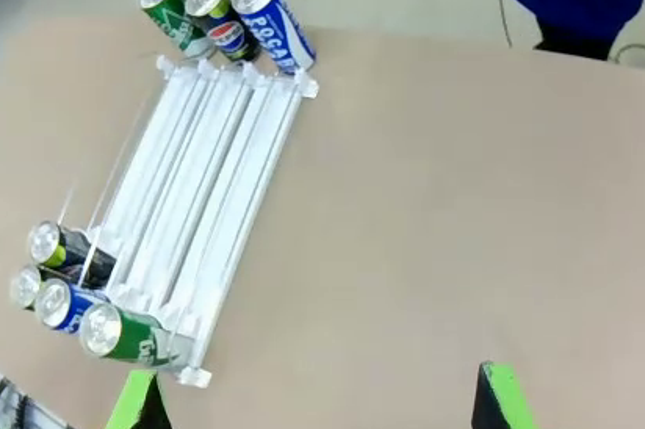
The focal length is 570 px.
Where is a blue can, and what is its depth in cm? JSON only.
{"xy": [260, 5], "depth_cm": 59.1}
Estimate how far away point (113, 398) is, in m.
0.630
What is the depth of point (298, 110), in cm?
68.2
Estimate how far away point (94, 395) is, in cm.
63.9
